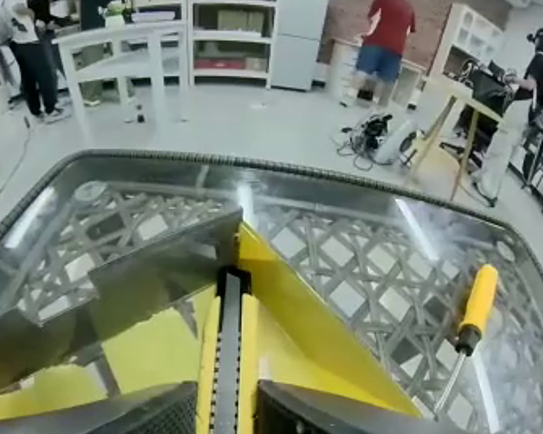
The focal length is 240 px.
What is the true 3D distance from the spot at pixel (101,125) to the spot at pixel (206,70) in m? 1.56
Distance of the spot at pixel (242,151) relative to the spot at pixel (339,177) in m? 1.52
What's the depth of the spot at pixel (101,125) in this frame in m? 1.83
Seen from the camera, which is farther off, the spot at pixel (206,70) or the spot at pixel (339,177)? spot at pixel (206,70)
